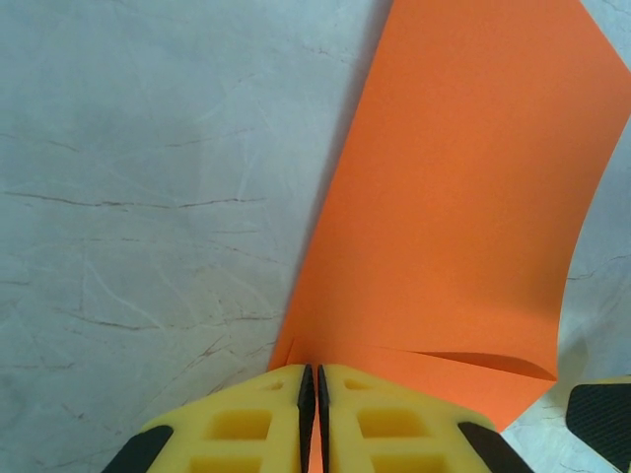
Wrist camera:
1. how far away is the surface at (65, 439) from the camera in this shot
7.3 cm
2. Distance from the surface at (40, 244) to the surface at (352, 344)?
7.0 cm
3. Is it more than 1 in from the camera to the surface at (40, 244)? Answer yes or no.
yes
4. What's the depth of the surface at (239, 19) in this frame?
7.4 cm
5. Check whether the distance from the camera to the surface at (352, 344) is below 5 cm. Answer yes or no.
no
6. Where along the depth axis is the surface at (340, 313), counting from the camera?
9.4 cm
